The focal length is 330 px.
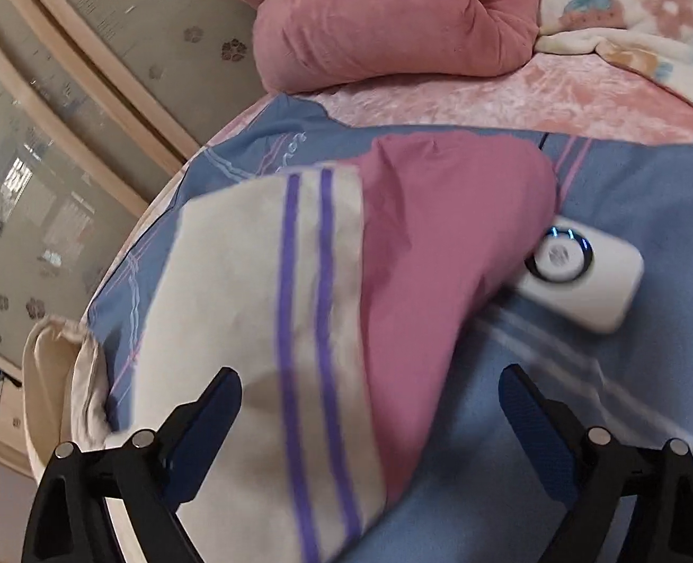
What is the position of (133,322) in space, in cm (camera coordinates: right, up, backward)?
(-35.5, -6.7, -45.9)

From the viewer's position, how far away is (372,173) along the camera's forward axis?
17.9cm

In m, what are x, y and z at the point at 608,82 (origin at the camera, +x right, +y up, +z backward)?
(0.247, 0.194, -0.194)

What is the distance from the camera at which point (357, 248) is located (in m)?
0.157

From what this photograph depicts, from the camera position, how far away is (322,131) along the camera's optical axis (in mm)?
371

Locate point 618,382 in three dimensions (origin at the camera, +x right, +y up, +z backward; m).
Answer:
(0.119, -0.046, -0.103)

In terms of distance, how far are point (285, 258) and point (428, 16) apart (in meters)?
0.299

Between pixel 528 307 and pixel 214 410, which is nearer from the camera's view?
pixel 214 410

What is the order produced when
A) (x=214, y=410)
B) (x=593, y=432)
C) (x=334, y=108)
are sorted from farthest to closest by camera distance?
(x=334, y=108) > (x=214, y=410) > (x=593, y=432)

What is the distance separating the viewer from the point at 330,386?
0.128m

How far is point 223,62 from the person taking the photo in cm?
75.3

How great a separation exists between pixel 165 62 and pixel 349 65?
25.44 inches

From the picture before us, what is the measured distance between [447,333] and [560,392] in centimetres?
6.2

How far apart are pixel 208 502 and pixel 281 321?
0.082 meters

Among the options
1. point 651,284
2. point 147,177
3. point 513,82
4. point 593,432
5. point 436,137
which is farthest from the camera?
point 147,177

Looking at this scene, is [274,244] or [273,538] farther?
[274,244]

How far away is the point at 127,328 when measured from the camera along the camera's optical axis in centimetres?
46.2

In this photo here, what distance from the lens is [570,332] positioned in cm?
12.9

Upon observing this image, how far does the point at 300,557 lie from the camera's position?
0.094 meters

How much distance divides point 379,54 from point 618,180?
0.324m

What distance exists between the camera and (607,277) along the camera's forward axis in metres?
0.125

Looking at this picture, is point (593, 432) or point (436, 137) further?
point (436, 137)

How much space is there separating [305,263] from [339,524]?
0.372 ft
